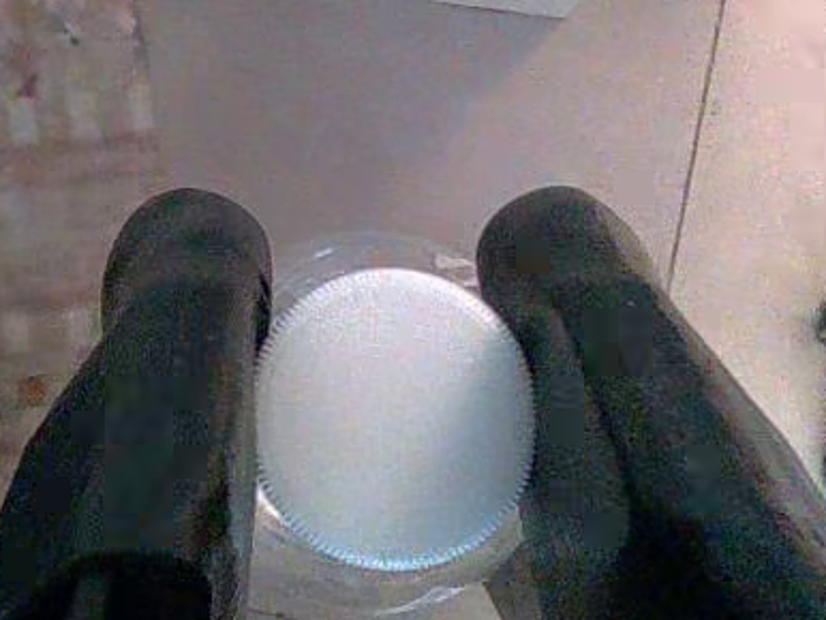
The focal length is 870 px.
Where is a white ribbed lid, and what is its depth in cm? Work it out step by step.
Position in the image: (392, 381)
Endpoints: (395, 270), (395, 569)
Size in the image = 569 - 270 = 299 px
Real size: about 2.8 cm
Depth = focal length * real size / size in the image = 870 * 2.8 / 299 = 8.1 cm
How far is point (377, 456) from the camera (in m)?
0.081
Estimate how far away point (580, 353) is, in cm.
7.3
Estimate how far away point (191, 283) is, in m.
0.081
